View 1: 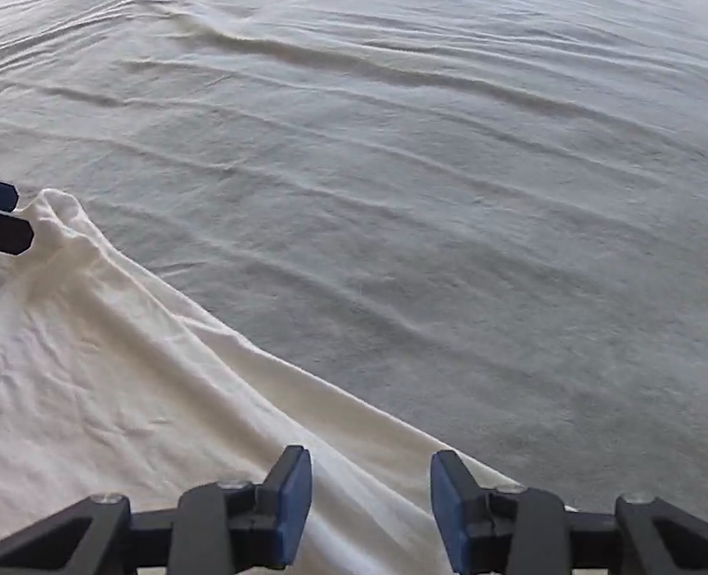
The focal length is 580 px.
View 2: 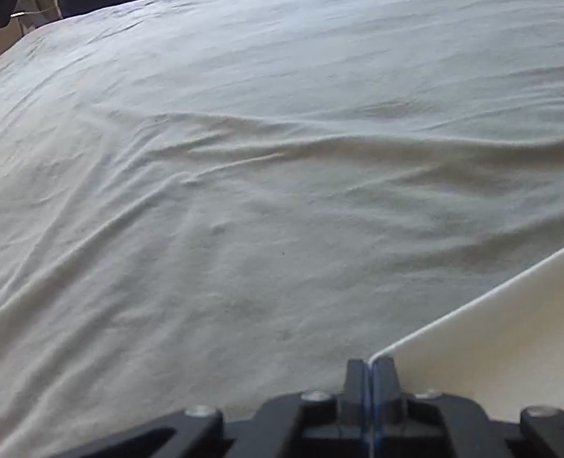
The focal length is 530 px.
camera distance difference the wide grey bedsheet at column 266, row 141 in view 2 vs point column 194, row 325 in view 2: 4.8 inches.
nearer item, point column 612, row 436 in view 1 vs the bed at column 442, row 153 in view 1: Point column 612, row 436 in view 1.
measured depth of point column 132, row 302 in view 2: 9.7 inches.
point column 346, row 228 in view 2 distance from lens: 9.7 inches.
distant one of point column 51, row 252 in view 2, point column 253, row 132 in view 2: Point column 253, row 132 in view 2.
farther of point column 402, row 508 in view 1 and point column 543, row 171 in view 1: Point column 543, row 171 in view 1.
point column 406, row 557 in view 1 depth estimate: 6.1 inches.
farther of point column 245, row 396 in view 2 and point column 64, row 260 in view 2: Point column 64, row 260 in view 2.
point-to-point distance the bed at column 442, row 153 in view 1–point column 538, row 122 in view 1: 3.2 inches.
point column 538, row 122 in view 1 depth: 13.9 inches.
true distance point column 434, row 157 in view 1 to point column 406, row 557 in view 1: 8.9 inches.
